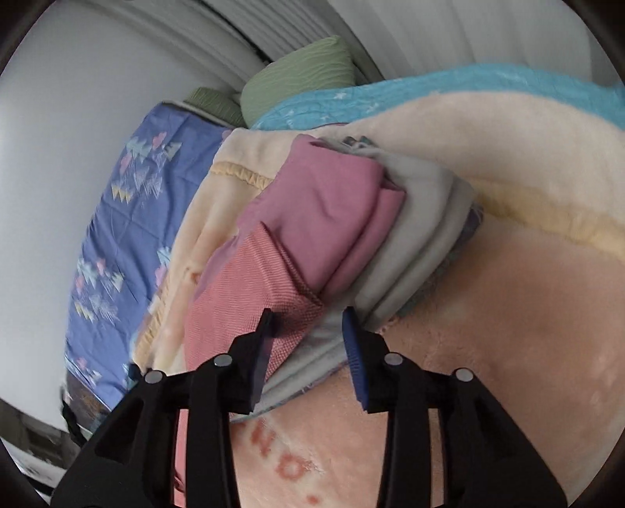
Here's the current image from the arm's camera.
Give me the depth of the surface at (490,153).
0.124 m

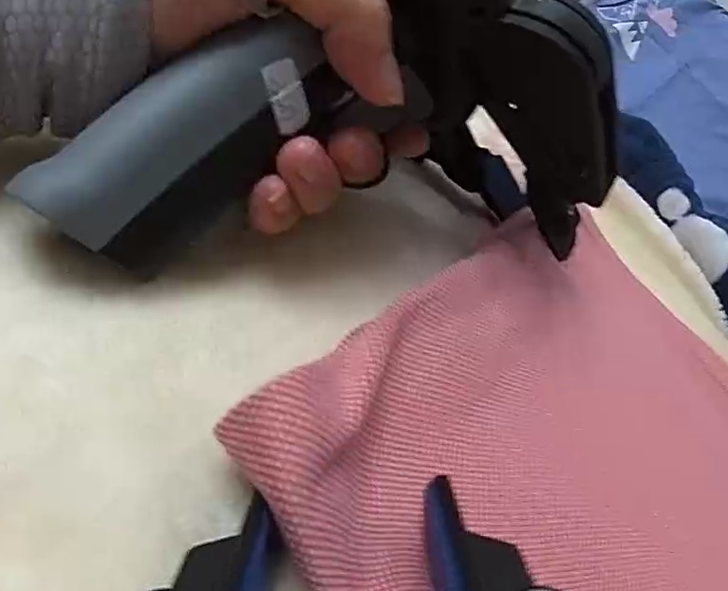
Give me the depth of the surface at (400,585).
0.103 m

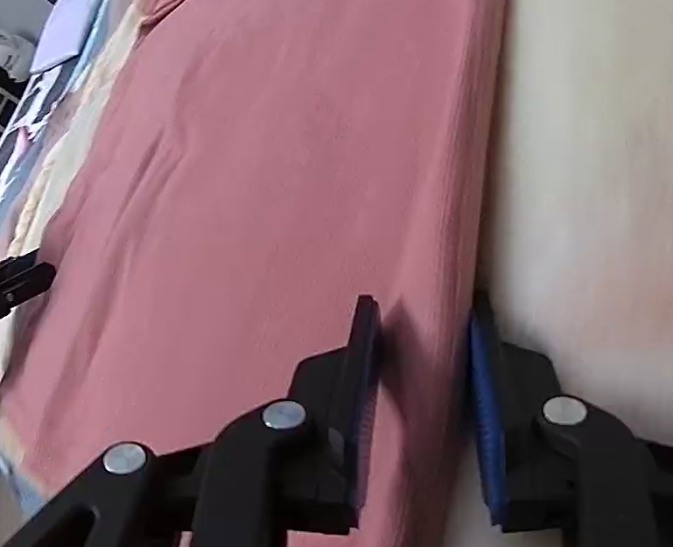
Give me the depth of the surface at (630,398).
0.084 m

